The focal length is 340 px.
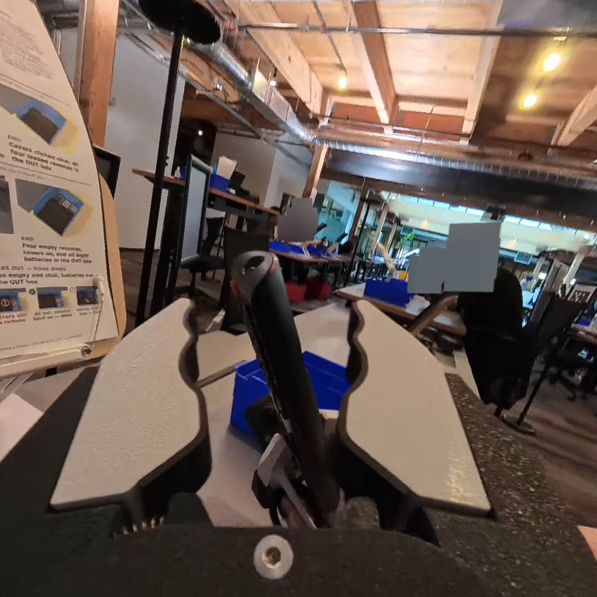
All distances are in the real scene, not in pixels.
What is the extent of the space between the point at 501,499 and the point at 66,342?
1.343 feet

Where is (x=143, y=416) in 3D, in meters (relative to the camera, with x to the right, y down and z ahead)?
(-0.035, 0.027, 0.072)

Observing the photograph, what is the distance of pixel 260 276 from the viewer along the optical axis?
145 millimetres

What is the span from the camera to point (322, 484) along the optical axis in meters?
0.188

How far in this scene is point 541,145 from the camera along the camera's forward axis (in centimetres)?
520.8

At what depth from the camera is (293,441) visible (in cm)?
18.0

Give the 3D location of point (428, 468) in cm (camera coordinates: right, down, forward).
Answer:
(2.5, 3.4, 6.6)

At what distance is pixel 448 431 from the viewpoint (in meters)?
0.075

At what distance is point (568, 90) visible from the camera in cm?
447.5

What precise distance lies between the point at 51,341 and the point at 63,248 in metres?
0.103

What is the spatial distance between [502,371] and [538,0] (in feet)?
6.840

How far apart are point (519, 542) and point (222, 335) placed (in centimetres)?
91.8

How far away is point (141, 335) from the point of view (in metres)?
0.098

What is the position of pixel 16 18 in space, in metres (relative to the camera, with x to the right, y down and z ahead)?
(-0.319, -0.312, 0.381)

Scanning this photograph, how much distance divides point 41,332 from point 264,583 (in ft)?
1.263

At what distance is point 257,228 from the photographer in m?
3.430

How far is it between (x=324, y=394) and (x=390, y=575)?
2.085 feet

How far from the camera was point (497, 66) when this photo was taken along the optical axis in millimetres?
4324
